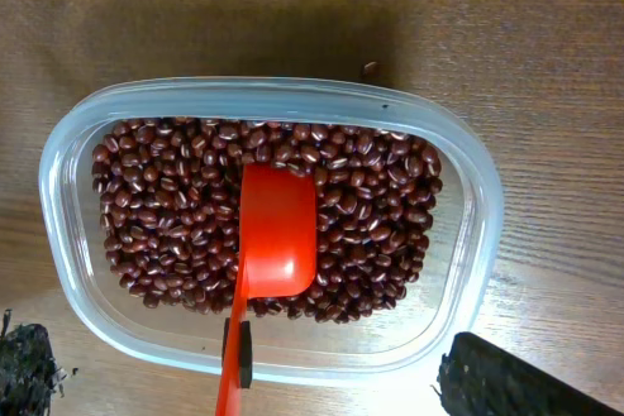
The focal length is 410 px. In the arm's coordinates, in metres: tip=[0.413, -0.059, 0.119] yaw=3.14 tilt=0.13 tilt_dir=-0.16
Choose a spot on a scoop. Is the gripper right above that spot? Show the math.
Scoop: pixel (277, 194)
Spot straight below the gripper: (276, 229)
Gap right in the picture ≈ 0.000 m
Gap up in the picture ≈ 0.010 m
Picture right, in the arm's axes = (cos(yaw), sin(yaw)) = (cos(3.14), sin(3.14)) = (-1.000, 0.002)
Picture up, in the arm's axes = (-sin(yaw), cos(yaw)) = (-0.002, -1.000)
Move = gap right * picture right + gap up * picture up = 0.000 * (-1.000, 0.002) + 0.010 * (-0.002, -1.000) = (0.000, -0.010) m
Target = tip + move = (0.413, -0.059) + (0.000, -0.010) = (0.413, -0.069) m
Length of the move = sqrt(0.000^2 + (-0.010)^2) = 0.010 m
Lined up (within 0.02 m)? 0.010 < 0.02, so yes
